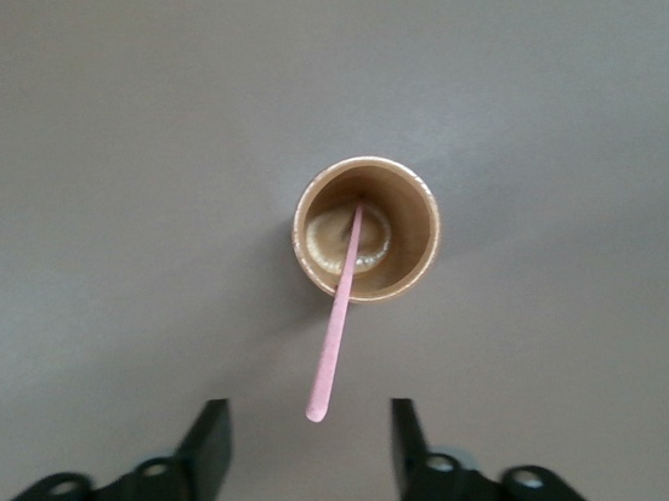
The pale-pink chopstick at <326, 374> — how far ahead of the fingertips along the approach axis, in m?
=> Estimated 0.031m.
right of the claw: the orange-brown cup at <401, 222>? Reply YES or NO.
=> YES
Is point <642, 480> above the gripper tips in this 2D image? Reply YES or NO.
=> NO.
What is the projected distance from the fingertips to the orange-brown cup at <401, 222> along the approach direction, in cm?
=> Approx. 16.7cm.
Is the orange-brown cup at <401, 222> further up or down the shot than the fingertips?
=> The orange-brown cup at <401, 222> is further up in the shot.
